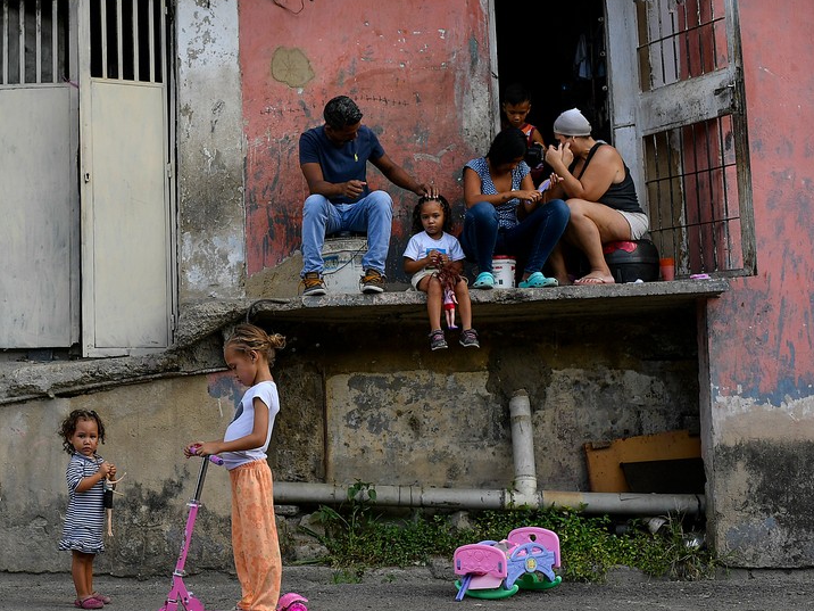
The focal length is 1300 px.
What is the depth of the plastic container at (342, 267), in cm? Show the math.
Opposite edges: (344, 233), (344, 294)
Physical span ≈ 36.0 cm
Span in pixels = 294 − 233 = 61 px
Distance from the camera = focal length × physical span ÷ span in pixels = 1300 × 36.0 ÷ 61 = 767.2 cm
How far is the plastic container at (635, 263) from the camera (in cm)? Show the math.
Opposite edges: (605, 259), (659, 259)
Physical span ≈ 33.4 cm
Span in pixels = 659 − 605 = 54 px
Distance from the camera = focal length × physical span ÷ span in pixels = 1300 × 33.4 ÷ 54 = 804.1 cm
